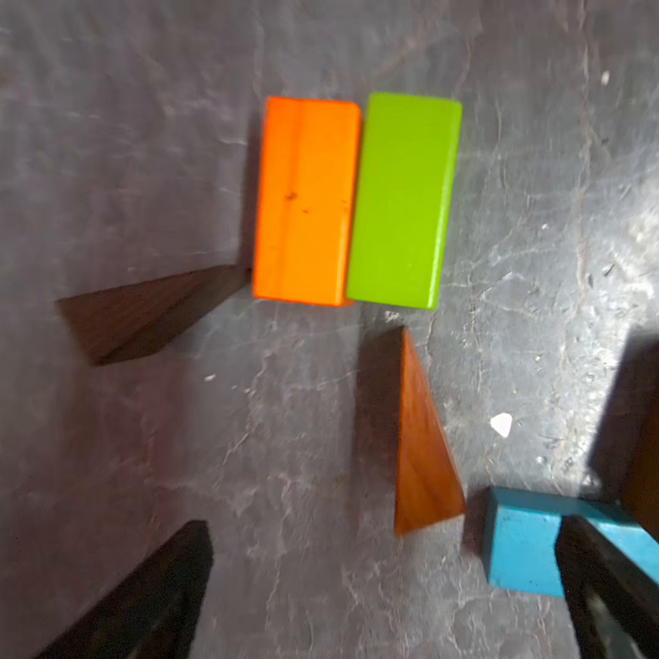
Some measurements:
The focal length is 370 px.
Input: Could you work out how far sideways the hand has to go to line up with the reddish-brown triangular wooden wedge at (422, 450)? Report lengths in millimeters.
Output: right 12
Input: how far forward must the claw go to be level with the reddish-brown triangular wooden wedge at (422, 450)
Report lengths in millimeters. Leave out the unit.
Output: 28
